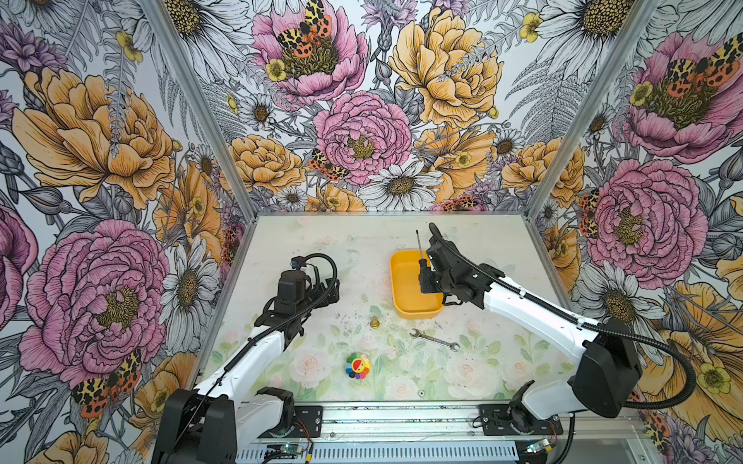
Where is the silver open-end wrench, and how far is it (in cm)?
(417, 334), 90.3 cm
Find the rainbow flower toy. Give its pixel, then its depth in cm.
(358, 364), 83.4 cm
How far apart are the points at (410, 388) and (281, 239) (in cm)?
71.4
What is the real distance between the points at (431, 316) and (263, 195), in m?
0.821
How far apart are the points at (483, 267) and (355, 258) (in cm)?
58.0
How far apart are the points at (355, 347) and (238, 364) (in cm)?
43.7
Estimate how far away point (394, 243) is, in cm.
114.1
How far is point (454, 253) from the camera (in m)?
0.570
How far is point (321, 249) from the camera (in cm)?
111.9
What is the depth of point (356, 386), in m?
0.811
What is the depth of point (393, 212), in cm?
128.9
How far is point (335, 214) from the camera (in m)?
1.285
